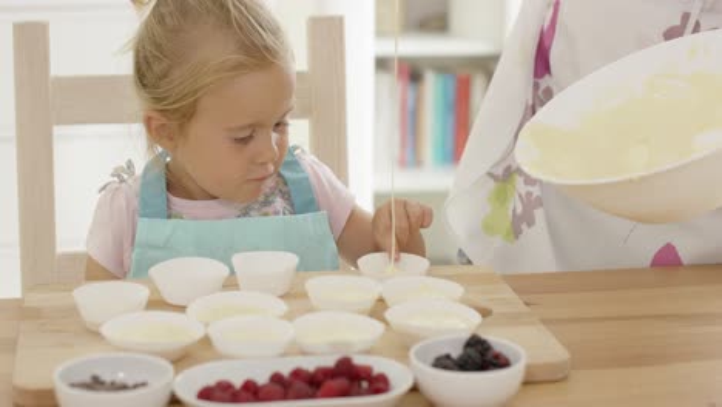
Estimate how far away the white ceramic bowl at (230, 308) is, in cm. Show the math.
Edge pixels: (185, 312), (285, 302)
Actual size: about 9.0 cm
Size in the image = sqrt((285 - 185)^2 + (312 - 302)^2) = 100 px
Focal length: about 1880 px
Depth = focal length * actual size / size in the image = 1880 * 9.0 / 100 = 169.2 cm
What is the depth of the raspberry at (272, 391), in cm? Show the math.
Edge pixels: (257, 391), (285, 391)
Actual size: about 2.1 cm
Size in the image = 285 - 257 = 28 px
Depth = focal length * actual size / size in the image = 1880 * 2.1 / 28 = 141.0 cm
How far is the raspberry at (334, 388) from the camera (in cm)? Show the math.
Edge pixels: (317, 391), (351, 387)
Actual size: about 2.7 cm
Size in the image = sqrt((351 - 317)^2 + (391 - 387)^2) = 34 px
Depth = focal length * actual size / size in the image = 1880 * 2.7 / 34 = 149.3 cm
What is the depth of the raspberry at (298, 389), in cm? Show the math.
Edge pixels: (285, 391), (314, 391)
Actual size: about 2.2 cm
Size in the image = 314 - 285 = 29 px
Depth = focal length * actual size / size in the image = 1880 * 2.2 / 29 = 142.6 cm
